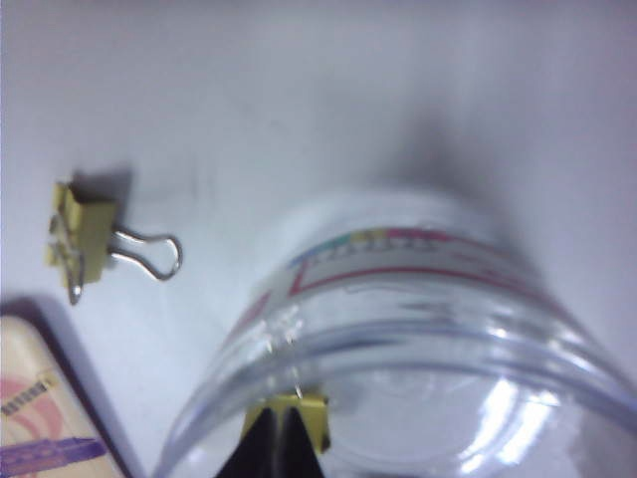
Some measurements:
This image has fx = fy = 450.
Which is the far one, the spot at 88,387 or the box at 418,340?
the spot at 88,387
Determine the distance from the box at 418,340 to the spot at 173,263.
0.073 meters
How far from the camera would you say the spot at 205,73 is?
0.115 meters
